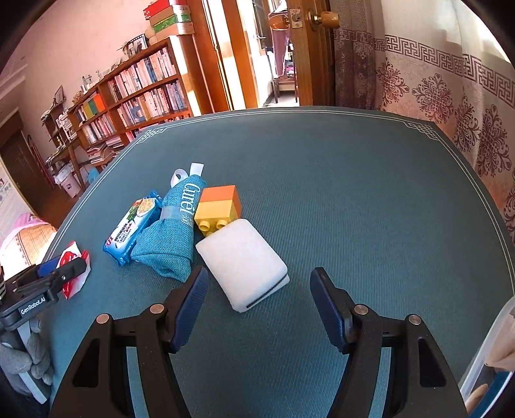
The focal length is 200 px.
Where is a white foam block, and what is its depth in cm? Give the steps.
Pixel: (242, 261)
Endpoints: (216, 279), (270, 246)
Size in the image = sqrt((270 - 216)^2 + (279 - 246)^2) = 63 px
Real size ≈ 4.3 cm
Depth = focal length * real size / size in the image = 200 * 4.3 / 63 = 13.7 cm
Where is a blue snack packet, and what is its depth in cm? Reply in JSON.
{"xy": [144, 212], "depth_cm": 19.3}
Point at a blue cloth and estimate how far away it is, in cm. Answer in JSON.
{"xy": [163, 246], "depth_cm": 13.8}
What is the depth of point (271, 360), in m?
0.11
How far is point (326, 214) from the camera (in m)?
0.18
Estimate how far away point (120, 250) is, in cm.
16.2
